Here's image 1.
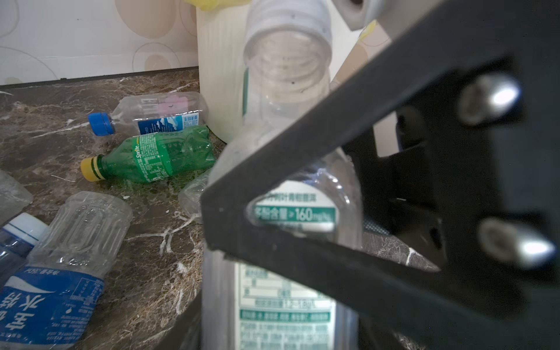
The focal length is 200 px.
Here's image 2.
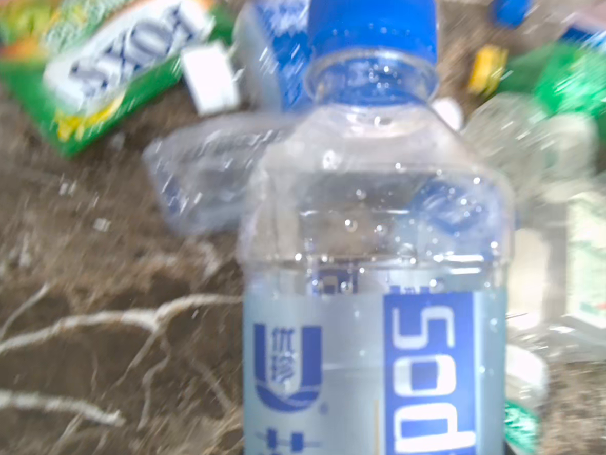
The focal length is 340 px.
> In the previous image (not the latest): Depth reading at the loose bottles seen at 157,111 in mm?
304mm
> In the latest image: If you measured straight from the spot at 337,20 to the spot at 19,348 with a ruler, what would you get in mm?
208mm
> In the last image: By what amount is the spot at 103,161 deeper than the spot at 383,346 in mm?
176mm
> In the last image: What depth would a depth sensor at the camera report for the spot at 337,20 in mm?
77mm
